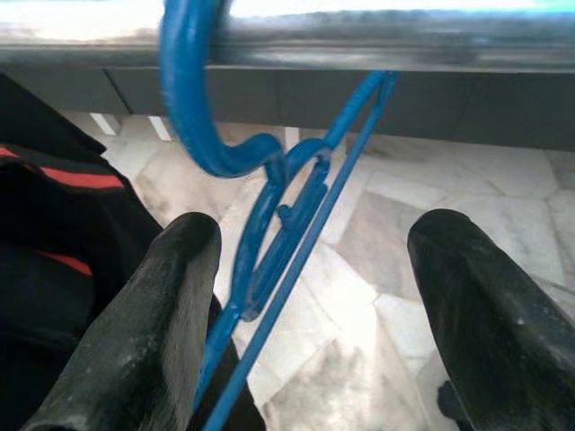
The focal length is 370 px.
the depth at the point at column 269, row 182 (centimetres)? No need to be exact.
13 centimetres.
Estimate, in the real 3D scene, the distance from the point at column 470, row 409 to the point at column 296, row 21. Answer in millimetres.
82 millimetres.
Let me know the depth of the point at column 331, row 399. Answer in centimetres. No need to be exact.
72 centimetres.
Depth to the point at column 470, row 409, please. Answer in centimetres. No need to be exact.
7 centimetres.
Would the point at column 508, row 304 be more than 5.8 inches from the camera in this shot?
Nope.
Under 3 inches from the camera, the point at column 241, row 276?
Nope.
